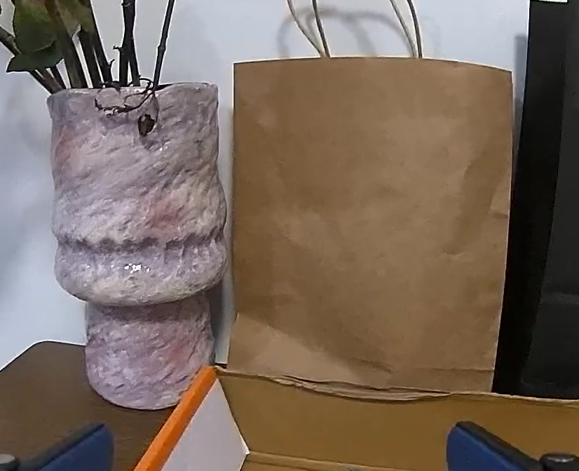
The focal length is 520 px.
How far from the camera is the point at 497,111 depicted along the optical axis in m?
0.340

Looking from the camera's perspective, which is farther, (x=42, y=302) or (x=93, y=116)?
(x=42, y=302)

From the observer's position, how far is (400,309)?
35.9cm

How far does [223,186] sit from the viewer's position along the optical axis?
0.415 metres

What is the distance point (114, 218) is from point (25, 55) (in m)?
0.135

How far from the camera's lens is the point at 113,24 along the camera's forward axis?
42.1 cm

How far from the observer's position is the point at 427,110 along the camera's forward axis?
34.2 centimetres

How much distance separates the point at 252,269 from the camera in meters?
0.401

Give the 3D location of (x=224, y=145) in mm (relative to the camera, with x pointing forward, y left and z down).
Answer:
(418, 52, -73)

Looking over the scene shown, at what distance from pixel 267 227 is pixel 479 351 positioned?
7.09 inches

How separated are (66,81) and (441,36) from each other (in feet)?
0.960

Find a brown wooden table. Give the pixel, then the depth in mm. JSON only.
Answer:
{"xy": [4, 412], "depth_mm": 358}

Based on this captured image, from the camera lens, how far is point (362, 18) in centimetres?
38.9

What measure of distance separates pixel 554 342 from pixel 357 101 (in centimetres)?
20.9

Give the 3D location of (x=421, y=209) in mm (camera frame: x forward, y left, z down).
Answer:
(349, -90, -19)

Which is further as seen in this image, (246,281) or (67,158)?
(246,281)

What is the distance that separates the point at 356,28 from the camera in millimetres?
392

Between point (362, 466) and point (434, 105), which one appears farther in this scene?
point (434, 105)
